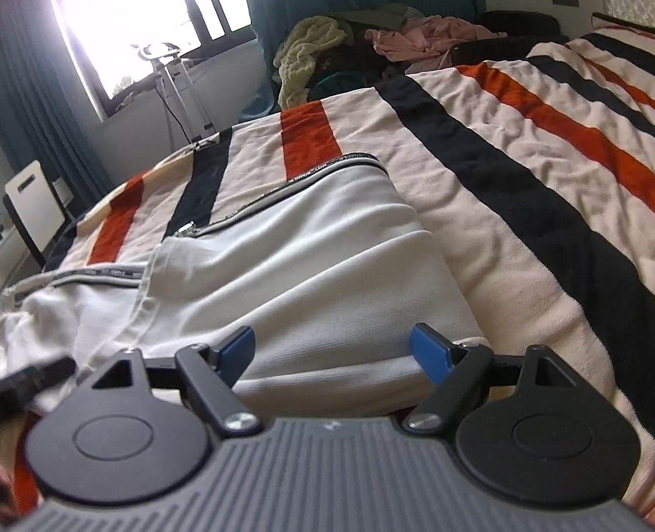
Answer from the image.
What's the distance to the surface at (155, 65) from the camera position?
1.20 meters
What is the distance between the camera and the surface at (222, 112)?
1.61 meters
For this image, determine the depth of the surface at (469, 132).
0.41 meters
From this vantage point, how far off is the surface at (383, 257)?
0.20 meters
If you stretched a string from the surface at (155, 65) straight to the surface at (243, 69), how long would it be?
0.51 meters
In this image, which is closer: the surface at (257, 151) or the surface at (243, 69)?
the surface at (257, 151)
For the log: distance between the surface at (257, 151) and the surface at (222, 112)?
1.33 meters
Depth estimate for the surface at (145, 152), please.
1.66 meters
